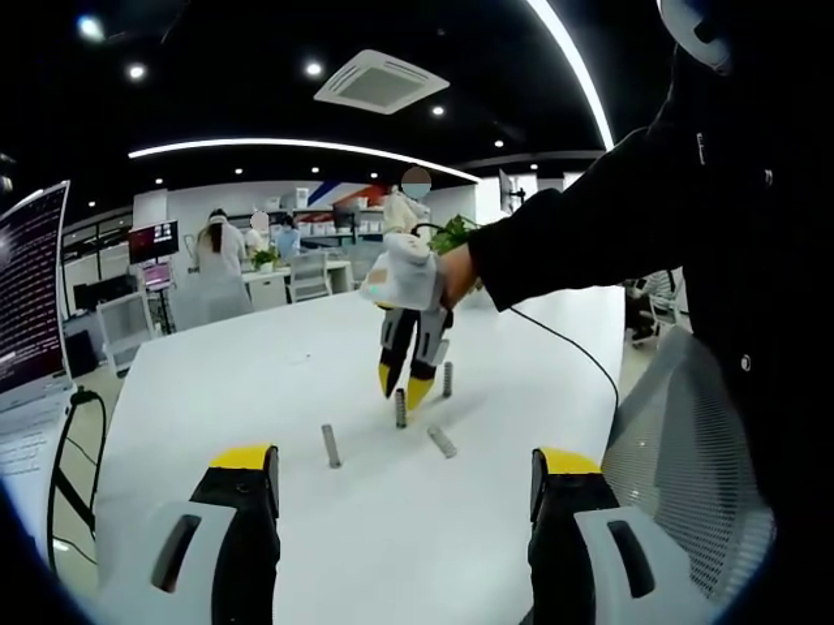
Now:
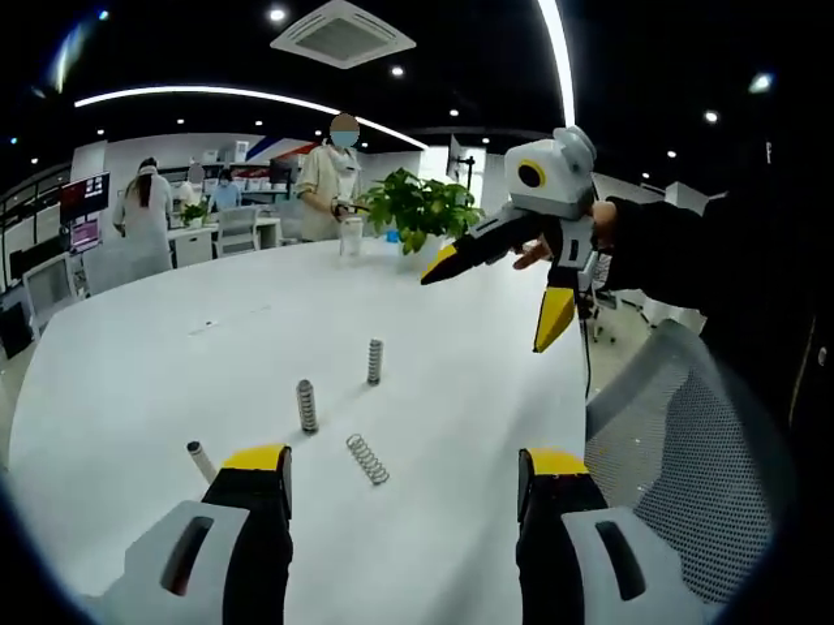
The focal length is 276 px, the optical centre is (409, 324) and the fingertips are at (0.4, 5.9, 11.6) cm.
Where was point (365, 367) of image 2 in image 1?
[441, 383]
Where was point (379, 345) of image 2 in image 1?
[451, 366]
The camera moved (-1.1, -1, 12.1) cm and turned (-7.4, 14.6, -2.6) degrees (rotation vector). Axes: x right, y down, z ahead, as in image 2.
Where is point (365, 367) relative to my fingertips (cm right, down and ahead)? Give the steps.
Same point in image 1: (441, 383)
Lens distortion: too large to triangulate
Estimated depth: about 35.4 cm
Right of the camera = (x - centre x) * depth / focal length = (365 - 409) * 35.4 / 276 = -5.6 cm
Down from the camera = (y - centre y) * depth / focal length = (367 - 324) * 35.4 / 276 = 5.5 cm
From the fingertips = (right, down, depth) - fingertips = (-5.6, 5.5, 35.4) - (0.4, 5.9, 11.6) = (-6.0, -0.4, 23.8) cm
Between the fingers? no
